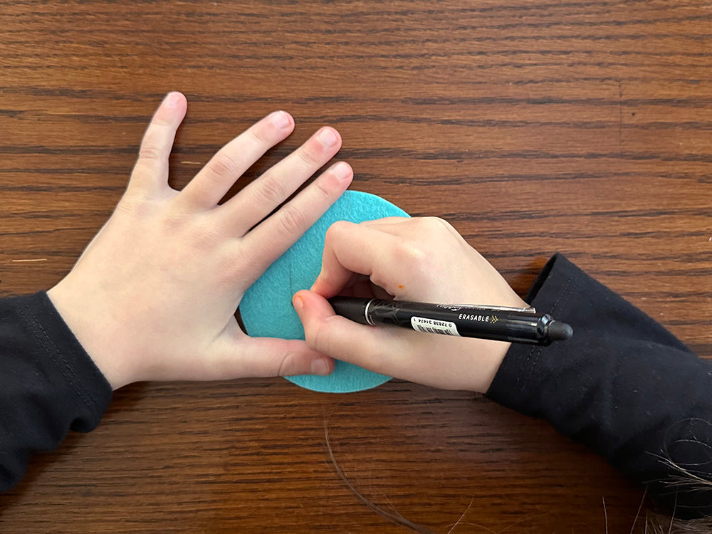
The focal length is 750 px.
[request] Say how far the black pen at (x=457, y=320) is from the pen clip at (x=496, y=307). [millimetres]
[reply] 18 millimetres.
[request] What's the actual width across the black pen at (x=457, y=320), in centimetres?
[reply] 1.2 centimetres.
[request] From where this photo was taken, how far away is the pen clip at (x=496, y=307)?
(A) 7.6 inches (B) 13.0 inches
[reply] B
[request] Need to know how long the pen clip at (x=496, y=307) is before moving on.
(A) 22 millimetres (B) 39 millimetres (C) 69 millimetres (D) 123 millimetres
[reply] B
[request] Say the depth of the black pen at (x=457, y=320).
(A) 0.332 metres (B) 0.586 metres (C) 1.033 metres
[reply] A
